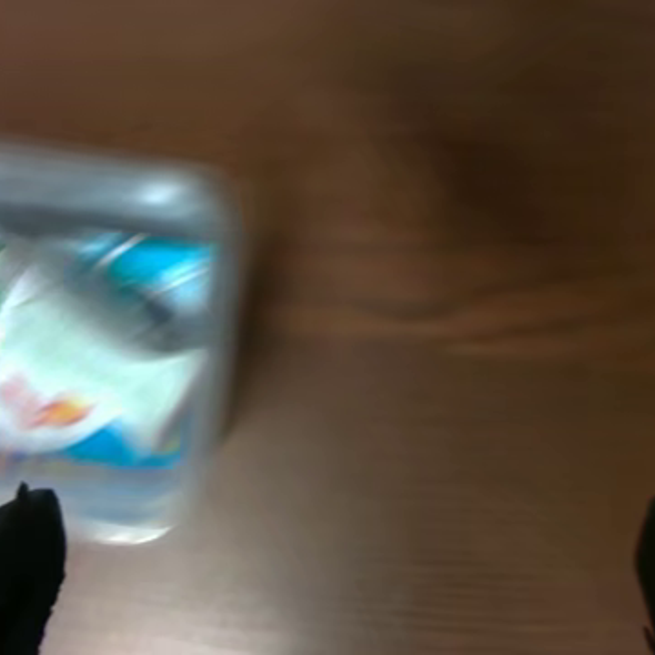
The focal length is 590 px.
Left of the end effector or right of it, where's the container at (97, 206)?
Left
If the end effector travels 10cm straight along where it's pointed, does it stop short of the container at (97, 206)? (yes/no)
Yes
